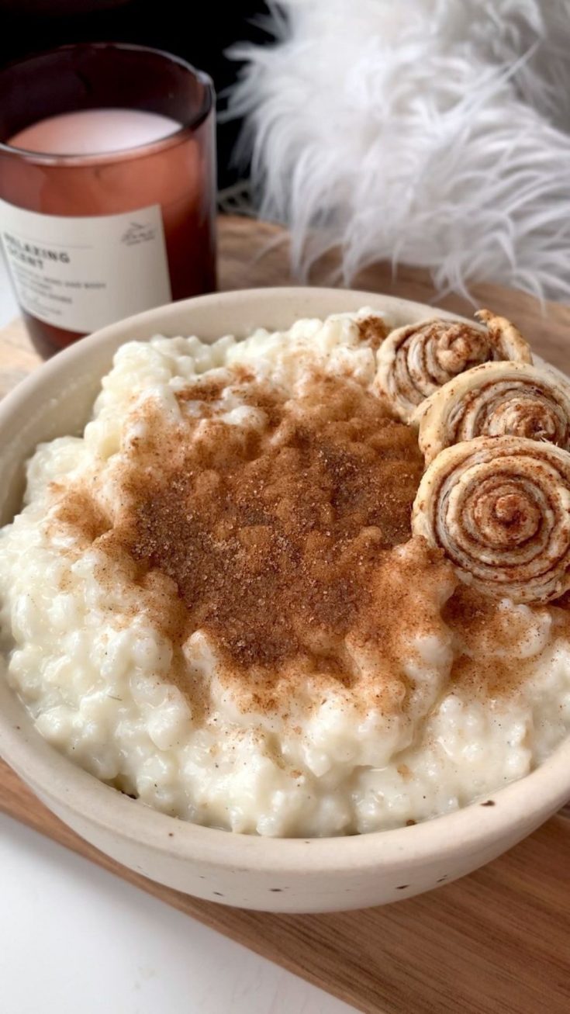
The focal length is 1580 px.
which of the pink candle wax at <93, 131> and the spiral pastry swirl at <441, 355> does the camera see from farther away the pink candle wax
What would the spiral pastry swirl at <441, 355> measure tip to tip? approximately 1.6 inches
